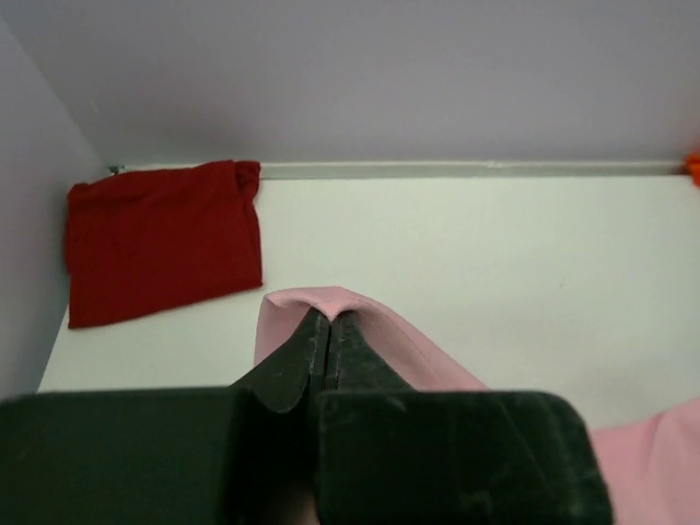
### Is the point at [413, 153] nearer than 90 cm to the camera or not? Answer in JSON.
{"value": true}

### Does the point at [572, 98] fall at a range of less than 130 cm from the camera? Answer in JSON.
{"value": true}

### From where this photo was taken, how far away is the point at [408, 71] (centimetres)? Answer in JSON.
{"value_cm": 53.7}

